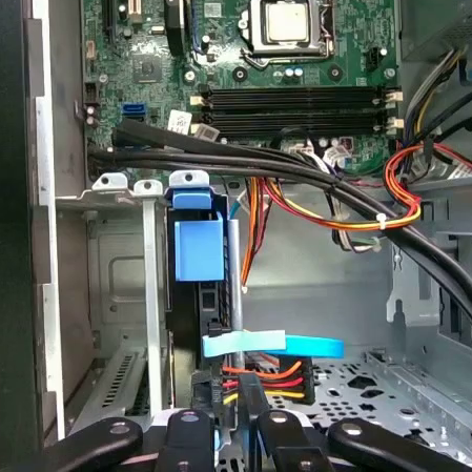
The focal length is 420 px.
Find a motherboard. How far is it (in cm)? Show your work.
Position in the image: (279, 57)
Edge pixels: (84, 70), (397, 70)
Size in pixels = 397 − 84 = 313 px
True size ≈ 24.6 cm
Distance = focal length × true size / size in pixels = 420 × 24.6 / 313 = 33.0 cm
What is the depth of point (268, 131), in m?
0.319
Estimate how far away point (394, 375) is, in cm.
28.9
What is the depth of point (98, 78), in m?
0.320
